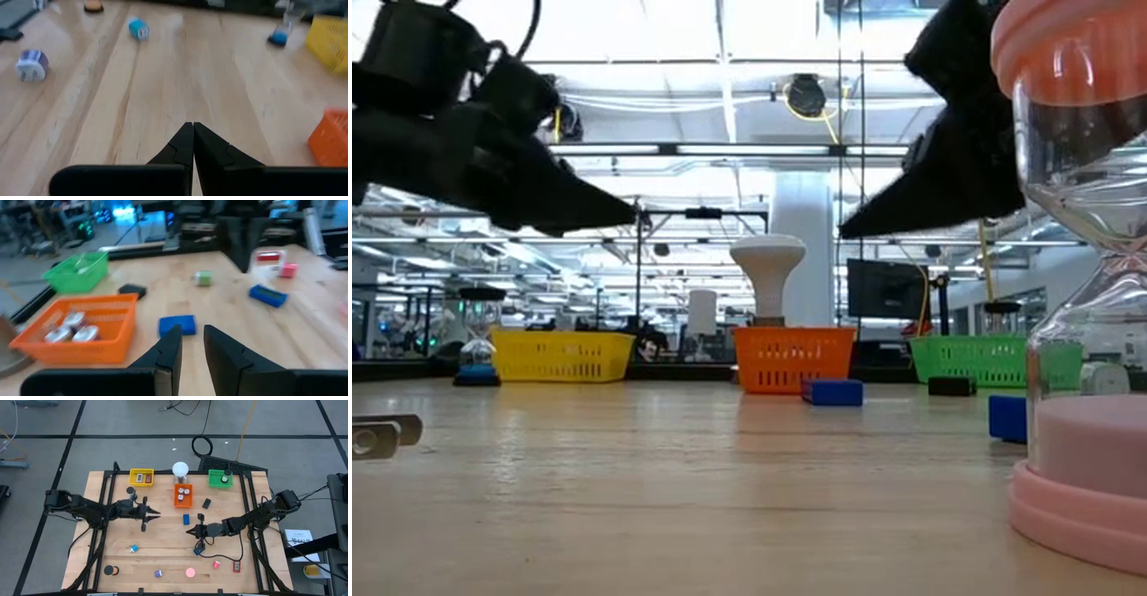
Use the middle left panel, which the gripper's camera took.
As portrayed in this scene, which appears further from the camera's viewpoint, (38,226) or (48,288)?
(38,226)

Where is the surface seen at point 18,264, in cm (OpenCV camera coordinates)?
(-306.9, -69.0, 339.9)

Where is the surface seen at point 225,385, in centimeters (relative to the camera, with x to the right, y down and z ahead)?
(2.0, 3.5, 7.1)

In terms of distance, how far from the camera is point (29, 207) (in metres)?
3.38

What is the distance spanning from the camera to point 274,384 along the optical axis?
0.136ft

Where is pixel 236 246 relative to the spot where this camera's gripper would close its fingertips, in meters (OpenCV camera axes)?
(0.072, -0.091, 0.127)

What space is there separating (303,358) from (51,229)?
4638mm

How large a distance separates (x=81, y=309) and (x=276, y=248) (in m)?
0.59

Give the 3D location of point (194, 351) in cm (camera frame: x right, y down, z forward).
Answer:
(2.8, 7.7, 25.8)

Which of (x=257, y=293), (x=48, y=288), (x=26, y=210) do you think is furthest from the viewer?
(x=26, y=210)

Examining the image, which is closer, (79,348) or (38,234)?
(79,348)

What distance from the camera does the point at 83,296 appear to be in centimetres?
43.2

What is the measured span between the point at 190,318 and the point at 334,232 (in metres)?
0.61

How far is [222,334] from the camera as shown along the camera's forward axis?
8.9 centimetres

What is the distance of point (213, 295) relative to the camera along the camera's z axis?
1.229ft

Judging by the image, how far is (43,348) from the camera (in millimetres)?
228

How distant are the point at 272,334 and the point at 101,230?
4.84 meters

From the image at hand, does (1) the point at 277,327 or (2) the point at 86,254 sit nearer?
(1) the point at 277,327

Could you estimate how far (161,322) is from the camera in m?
0.29

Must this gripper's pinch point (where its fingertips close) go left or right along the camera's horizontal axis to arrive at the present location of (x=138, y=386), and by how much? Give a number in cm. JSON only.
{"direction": "left", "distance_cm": 1.8}

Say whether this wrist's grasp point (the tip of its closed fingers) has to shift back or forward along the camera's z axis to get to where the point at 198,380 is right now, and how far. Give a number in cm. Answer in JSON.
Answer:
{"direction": "forward", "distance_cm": 11.2}

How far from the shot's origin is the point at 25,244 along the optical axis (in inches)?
142.53

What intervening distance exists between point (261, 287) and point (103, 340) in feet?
1.03

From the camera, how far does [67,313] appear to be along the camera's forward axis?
30.0 cm

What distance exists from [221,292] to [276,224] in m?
0.16

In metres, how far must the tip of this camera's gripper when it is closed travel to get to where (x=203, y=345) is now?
0.17

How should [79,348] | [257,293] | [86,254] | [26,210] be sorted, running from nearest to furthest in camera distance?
[79,348] < [257,293] < [86,254] < [26,210]
